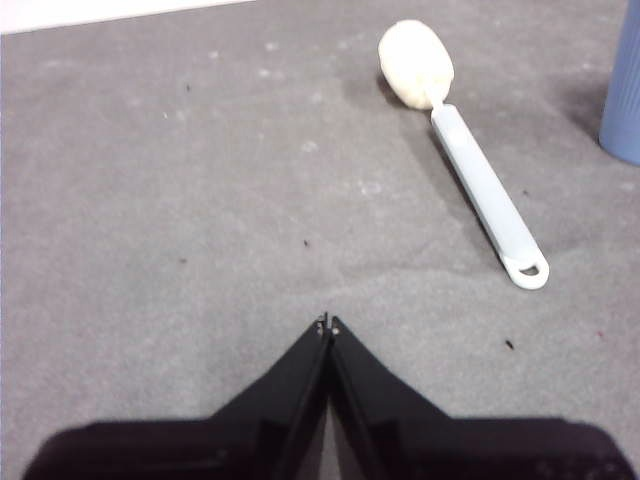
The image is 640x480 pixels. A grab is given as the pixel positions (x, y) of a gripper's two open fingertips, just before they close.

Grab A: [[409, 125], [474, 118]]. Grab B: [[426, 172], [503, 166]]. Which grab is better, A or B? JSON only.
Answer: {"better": "B", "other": "off_balance"}

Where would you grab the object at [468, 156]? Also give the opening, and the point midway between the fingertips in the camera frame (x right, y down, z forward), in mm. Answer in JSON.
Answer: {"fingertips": [[446, 193], [507, 184]], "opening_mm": 40, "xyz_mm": [96, -33, 293]}

